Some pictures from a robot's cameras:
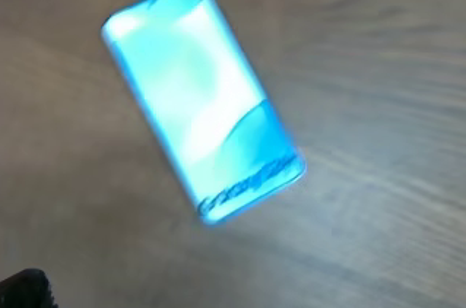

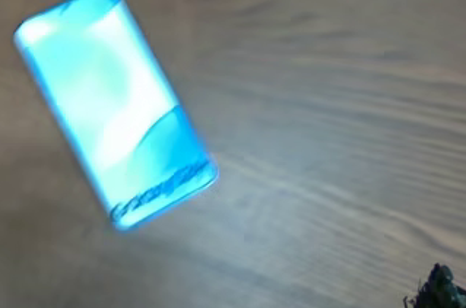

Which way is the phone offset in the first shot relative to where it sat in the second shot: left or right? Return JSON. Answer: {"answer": "right"}
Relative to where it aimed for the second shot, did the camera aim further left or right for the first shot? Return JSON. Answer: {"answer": "left"}
